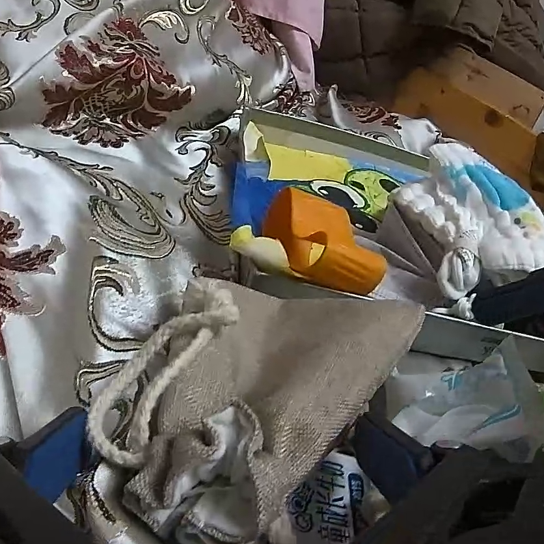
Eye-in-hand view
the beige burlap drawstring pouch seen at (x=260, y=381) physical width: 7 centimetres
distance camera to the beige burlap drawstring pouch seen at (x=260, y=381): 15 centimetres
